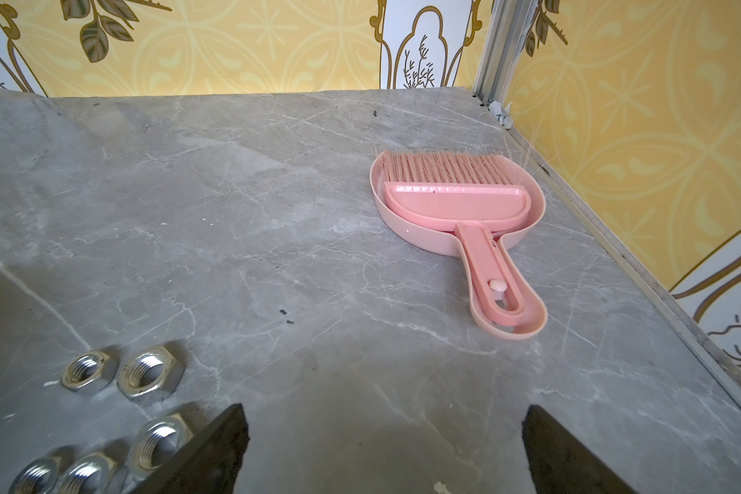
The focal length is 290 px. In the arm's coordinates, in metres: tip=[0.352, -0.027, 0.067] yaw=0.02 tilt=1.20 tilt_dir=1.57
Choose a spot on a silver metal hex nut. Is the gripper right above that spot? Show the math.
Silver metal hex nut: at (41, 476)
Spot straight below the gripper: (373, 456)
Error right in the picture: about -0.145 m
Error up in the picture: about -0.011 m
Picture right, in the arm's axes = (cos(yaw), sin(yaw)) = (cos(0.02), sin(0.02)) = (1.000, 0.020)
Picture up, in the arm's axes = (-sin(yaw), cos(yaw)) = (-0.020, 1.000)
Move = error right * picture right + error up * picture up = -0.145 * (1.000, 0.020) + (-0.011) * (-0.020, 1.000) = (-0.145, -0.014) m
Goal = tip + move = (0.352, -0.027) + (-0.145, -0.014) = (0.207, -0.041) m
Length of the move = sqrt((-0.145)^2 + (-0.014)^2) = 0.146 m
Lined up (within 0.02 m)? 0.146 >= 0.02, so no
